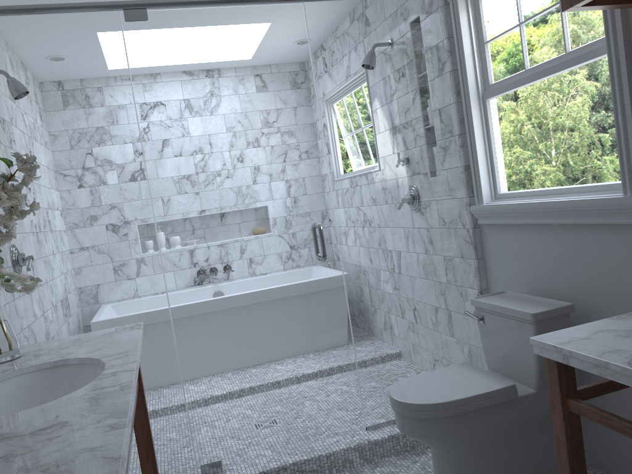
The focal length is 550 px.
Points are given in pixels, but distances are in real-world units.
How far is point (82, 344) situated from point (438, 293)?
13.1 feet

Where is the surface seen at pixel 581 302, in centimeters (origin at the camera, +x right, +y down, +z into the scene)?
(107, 26, 221)

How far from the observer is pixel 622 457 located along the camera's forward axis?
7.00 feet

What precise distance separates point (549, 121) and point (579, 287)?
40.5ft

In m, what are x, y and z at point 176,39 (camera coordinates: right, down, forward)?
(-1.86, -2.63, 7.27)

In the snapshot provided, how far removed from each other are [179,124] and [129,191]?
1.09 meters

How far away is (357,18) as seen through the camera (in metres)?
7.00

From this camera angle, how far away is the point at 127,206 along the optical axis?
6.54 metres

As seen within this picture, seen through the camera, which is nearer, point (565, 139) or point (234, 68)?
point (234, 68)

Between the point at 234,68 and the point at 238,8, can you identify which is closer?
the point at 238,8

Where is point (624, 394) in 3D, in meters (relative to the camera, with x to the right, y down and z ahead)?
(1.17, 0.59, 2.07)

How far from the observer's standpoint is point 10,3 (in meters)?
2.91

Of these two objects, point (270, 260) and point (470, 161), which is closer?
point (470, 161)

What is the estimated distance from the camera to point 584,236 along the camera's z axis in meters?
2.13

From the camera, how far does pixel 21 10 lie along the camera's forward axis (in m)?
2.24

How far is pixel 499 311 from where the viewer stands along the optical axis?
2.29 m

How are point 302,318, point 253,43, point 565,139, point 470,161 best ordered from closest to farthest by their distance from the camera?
1. point 470,161
2. point 302,318
3. point 253,43
4. point 565,139

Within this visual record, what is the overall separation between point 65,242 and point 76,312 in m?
0.84

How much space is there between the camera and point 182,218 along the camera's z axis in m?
6.53

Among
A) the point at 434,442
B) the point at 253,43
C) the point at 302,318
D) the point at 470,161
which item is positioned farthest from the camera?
the point at 253,43

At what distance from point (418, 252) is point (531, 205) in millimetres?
3311

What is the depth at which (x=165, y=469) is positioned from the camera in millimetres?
4225

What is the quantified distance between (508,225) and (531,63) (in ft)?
41.5
